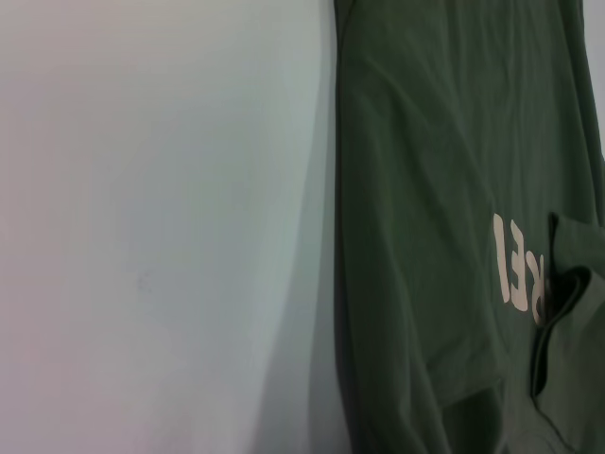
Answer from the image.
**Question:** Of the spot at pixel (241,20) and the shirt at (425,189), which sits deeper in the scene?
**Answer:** The shirt at (425,189)

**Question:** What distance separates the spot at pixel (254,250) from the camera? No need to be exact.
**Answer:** 7 inches

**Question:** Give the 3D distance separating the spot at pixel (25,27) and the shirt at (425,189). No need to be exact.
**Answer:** 6 inches

